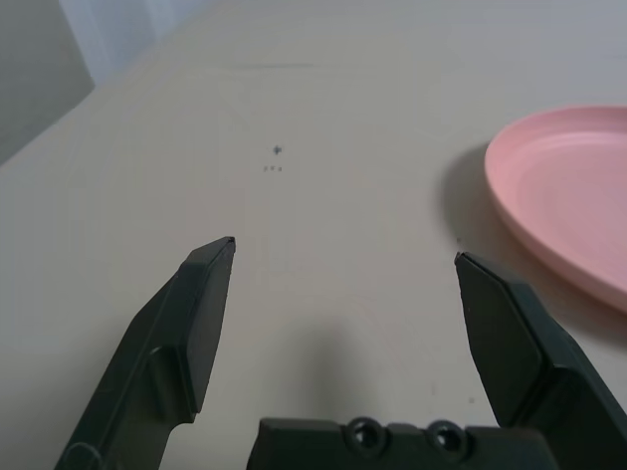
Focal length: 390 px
Is the distance from the camera to the surface at (449, 339) greater than the distance to the surface at (157, 219)? (yes/no)

No.

In three-dimensional space, how far apart are the pink plate seen at (577, 206) and the surface at (247, 328)? I need it in m.

0.205 metres.

Depth reading at the pink plate seen at (577, 206)? I need it in m.

0.233 metres.

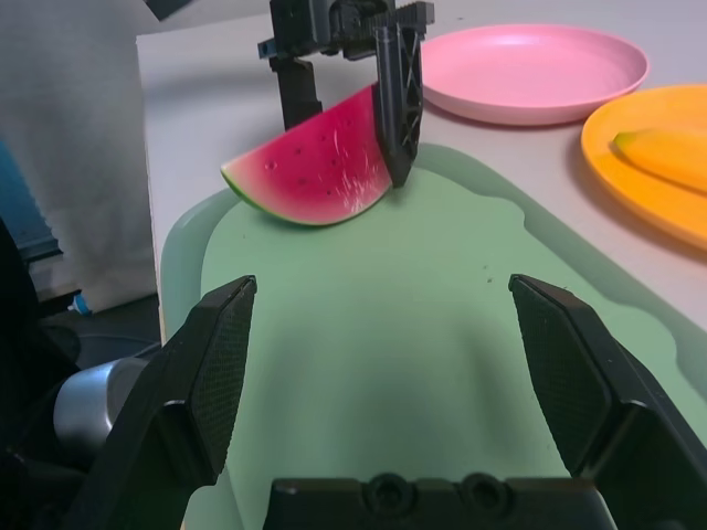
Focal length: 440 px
Is the distance from the camera to the surface at (641, 273) greater than the distance to the pink plate seen at (529, 67)? (yes/no)

No.

In three-dimensional space, how far apart are the pink plate seen at (529, 67) and the surface at (32, 20)? I need it in m.

0.875 metres.

Depth reading at the surface at (529, 83)? I need it in m.

0.373 metres.

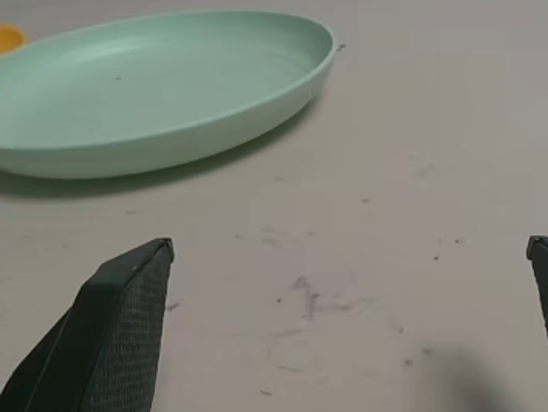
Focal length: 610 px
Is the distance from the camera to the mint green plate seen at (140, 90) greater than the distance to the surface at (20, 276)? (yes/no)

Yes.

In three-dimensional space, how far apart are the mint green plate seen at (140, 90) and the surface at (124, 291)? I need it in m.

0.243 metres.

Depth reading at the surface at (414, 264)? I need it in m.

0.184 metres.

